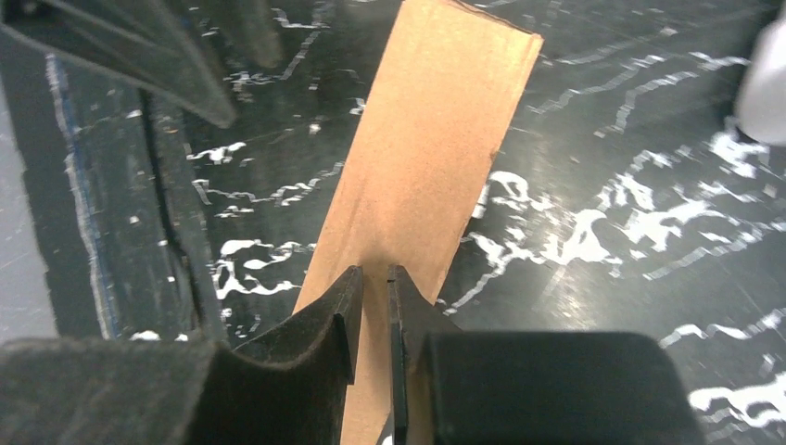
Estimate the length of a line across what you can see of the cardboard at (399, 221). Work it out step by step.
Physical size ≈ 4.9 cm
Endpoints: (335, 196), (457, 245)
Apparent size = √((457 − 335)² + (245 − 196)²) = 131 px
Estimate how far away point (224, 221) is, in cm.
27.6
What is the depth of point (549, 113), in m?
0.22
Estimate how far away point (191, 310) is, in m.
0.29
